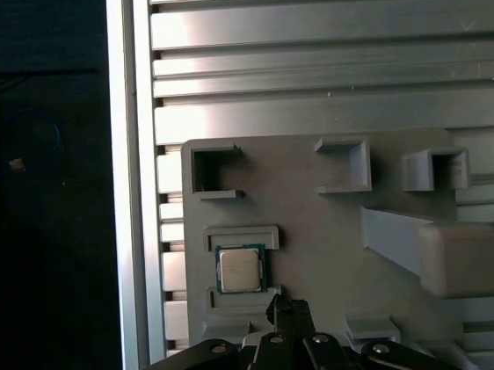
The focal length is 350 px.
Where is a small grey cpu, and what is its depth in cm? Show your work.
Position in the image: (241, 264)
Edge pixels: (217, 270), (265, 267)
Size in pixels = √((265 - 217)² + (270 - 267)²) = 48 px
Actual size ≈ 3.7 cm
Depth = focal length · actual size / size in pixels = 350 · 3.7 / 48 = 27.0 cm
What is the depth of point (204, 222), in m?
0.278
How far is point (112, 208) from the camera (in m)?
1.142
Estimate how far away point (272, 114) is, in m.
0.287
